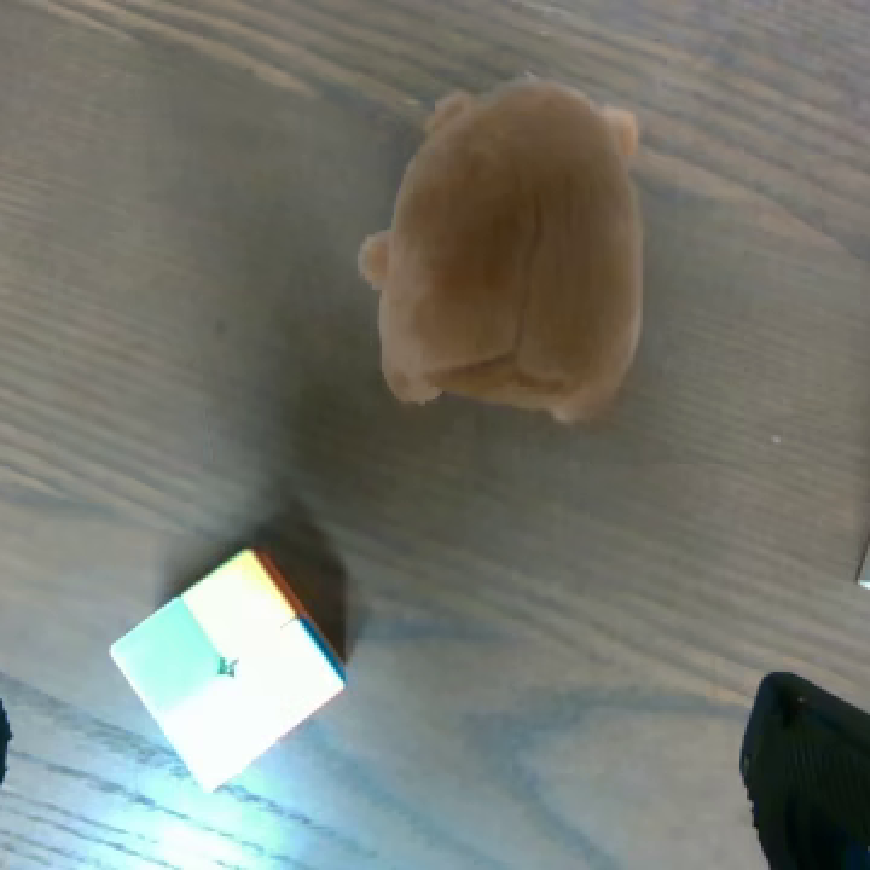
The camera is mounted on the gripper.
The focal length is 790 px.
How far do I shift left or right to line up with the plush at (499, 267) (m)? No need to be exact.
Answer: Right 0.04 metres.
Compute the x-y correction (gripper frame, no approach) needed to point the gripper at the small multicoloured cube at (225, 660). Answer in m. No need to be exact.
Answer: Left 0.04 metres, then down 0.08 metres.
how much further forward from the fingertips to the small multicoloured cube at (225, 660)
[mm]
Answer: 101 millimetres.
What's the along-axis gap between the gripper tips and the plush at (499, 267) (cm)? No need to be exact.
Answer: 15 centimetres.
